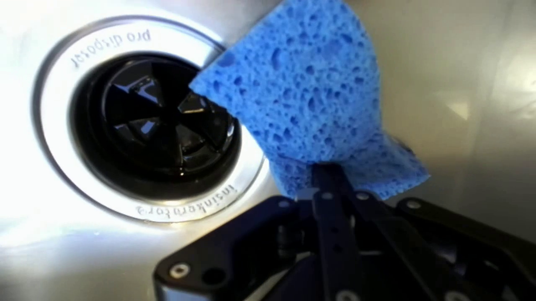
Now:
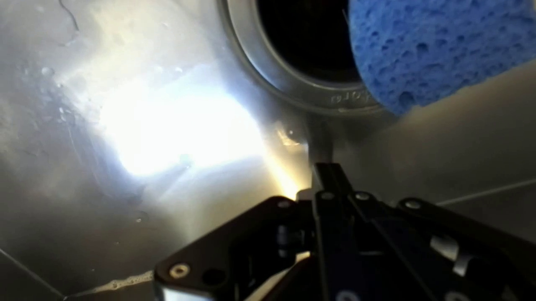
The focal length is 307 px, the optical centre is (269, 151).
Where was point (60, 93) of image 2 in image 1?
out of view
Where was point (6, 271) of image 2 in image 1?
out of view
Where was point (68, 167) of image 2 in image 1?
out of view
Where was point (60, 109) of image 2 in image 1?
out of view
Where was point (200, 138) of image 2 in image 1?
[3, 223]
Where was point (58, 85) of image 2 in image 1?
out of view
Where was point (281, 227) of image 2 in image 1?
on the gripper
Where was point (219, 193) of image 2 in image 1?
[21, 273]
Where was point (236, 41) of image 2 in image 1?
[48, 152]
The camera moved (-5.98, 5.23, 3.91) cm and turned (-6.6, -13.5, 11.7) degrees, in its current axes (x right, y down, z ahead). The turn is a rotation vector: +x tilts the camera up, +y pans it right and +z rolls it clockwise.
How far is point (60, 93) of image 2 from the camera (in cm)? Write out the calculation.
In image 1: out of view, so can't triangulate
Estimated depth ≈ 15.8 cm
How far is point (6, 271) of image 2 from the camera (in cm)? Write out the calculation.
In image 1: out of view, so can't triangulate
Estimated depth ≈ 24.0 cm
